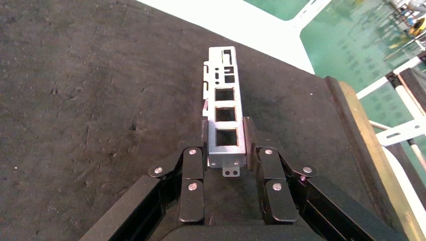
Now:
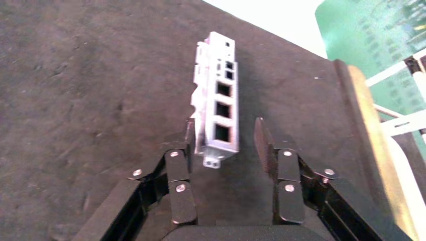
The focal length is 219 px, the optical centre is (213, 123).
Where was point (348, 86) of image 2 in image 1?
[341, 100]
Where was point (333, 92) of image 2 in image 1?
[328, 106]
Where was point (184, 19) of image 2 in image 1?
[187, 43]
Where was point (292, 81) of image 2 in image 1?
[290, 97]
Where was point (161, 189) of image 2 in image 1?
on the gripper
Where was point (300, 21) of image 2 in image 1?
[287, 43]
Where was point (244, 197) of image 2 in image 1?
[258, 212]
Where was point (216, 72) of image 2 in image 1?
moved
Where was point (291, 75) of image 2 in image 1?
[288, 91]
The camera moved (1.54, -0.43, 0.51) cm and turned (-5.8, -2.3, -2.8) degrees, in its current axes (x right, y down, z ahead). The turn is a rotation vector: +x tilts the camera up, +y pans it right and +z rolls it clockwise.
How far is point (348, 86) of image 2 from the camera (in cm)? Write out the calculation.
Match in image 1: (341, 100)
Lens distortion: small
Corrected for the turn = (341, 100) rotated by (5.8, 2.3, 2.8) degrees = (357, 83)
Shift in x = 357 - 348 = 9 px, too small to triangulate
Estimated depth ≈ 31.3 cm
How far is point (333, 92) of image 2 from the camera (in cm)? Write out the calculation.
Match in image 1: (328, 106)
Lens distortion: small
Corrected for the turn = (328, 106) rotated by (5.8, 2.3, 2.8) degrees = (342, 89)
Shift in x = 342 - 333 = 9 px, too small to triangulate
Estimated depth ≈ 30.1 cm
